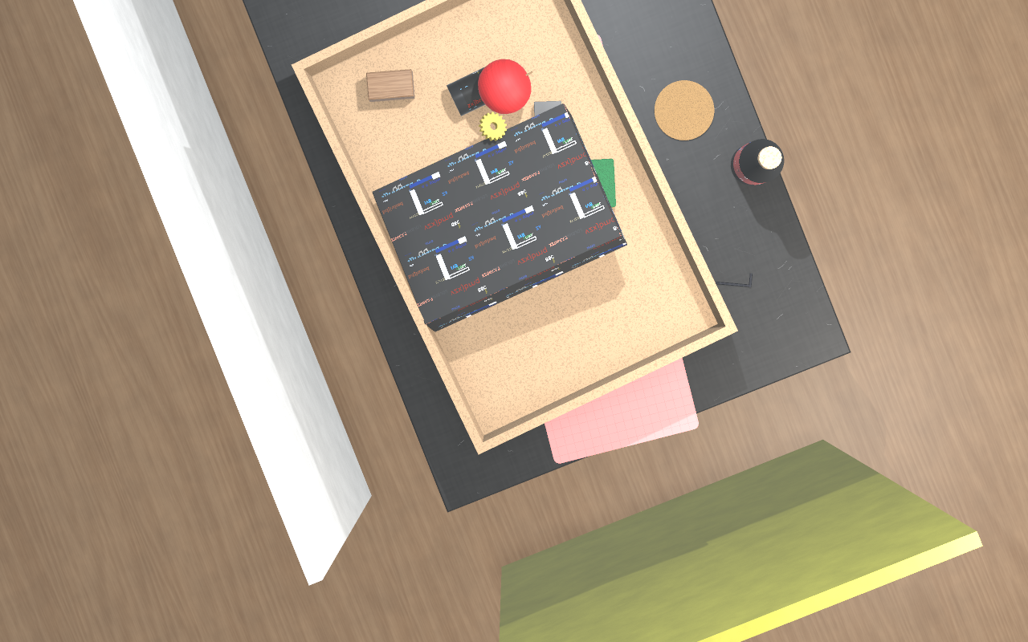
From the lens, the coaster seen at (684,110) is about 10.2 feet away.
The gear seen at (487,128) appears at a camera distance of 9.9 feet.
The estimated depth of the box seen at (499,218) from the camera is 9.9 feet.
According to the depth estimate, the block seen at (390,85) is 10.1 feet from the camera.
